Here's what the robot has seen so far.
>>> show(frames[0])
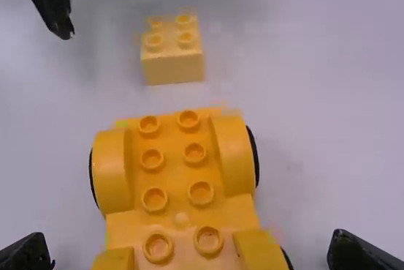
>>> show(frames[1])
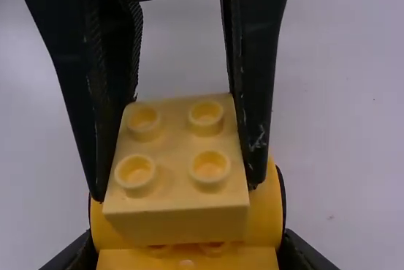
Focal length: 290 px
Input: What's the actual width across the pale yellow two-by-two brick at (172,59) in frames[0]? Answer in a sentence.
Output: It's about 3.2 centimetres across.
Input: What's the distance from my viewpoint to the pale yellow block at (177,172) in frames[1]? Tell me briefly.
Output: Roughly 6.7 centimetres.
